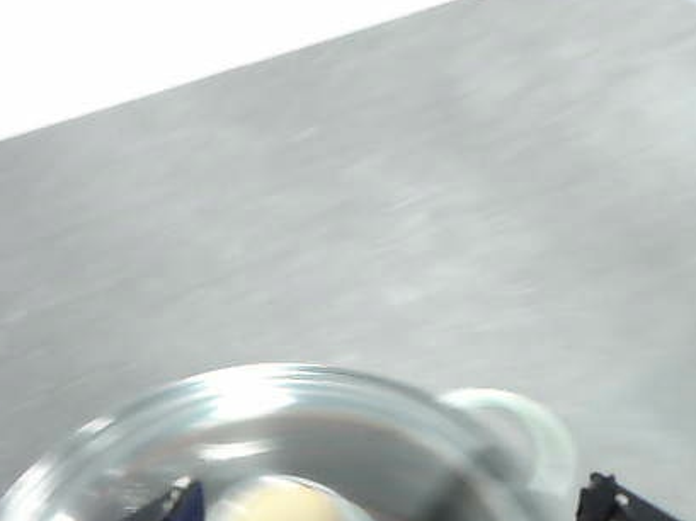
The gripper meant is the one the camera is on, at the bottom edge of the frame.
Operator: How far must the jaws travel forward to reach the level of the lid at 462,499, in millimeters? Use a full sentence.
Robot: The fingertips would draw level with the lid at 462,499 after a forward move of 198 millimeters.
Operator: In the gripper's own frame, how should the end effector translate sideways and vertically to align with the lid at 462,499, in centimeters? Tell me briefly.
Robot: You'd move 3.2 centimeters to the right and 12.2 centimeters down.
